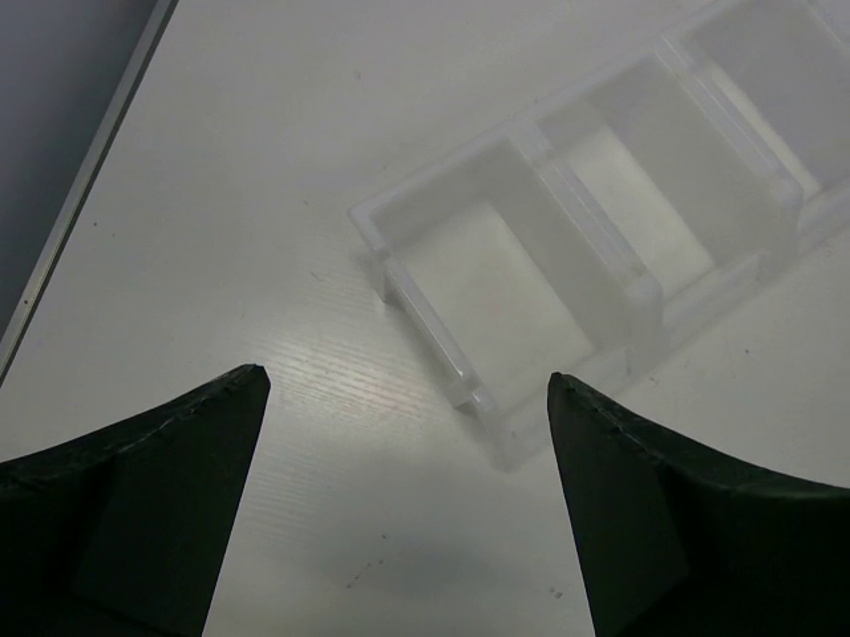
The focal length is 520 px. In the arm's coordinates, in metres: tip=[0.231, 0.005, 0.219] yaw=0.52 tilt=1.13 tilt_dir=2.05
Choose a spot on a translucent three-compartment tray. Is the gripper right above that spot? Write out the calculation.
Translucent three-compartment tray: at (586, 235)
Going straight down, the gripper lands at: (387, 424)
Error right in the picture ~ 0.113 m
Error up in the picture ~ 0.107 m
Picture right, in the arm's axes = (cos(yaw), sin(yaw)) = (cos(0.52), sin(0.52)) = (0.868, 0.497)
Picture up, in the arm's axes = (-sin(yaw), cos(yaw)) = (-0.497, 0.868)
Move = error right * picture right + error up * picture up = 0.113 * (0.868, 0.497) + 0.107 * (-0.497, 0.868) = (0.045, 0.149) m
Target = tip + move = (0.231, 0.005) + (0.045, 0.149) = (0.276, 0.154) m
Length of the move = sqrt(0.045**2 + 0.149**2) = 0.156 m
Lined up (within 0.02 m)? 0.156 >= 0.02, so no
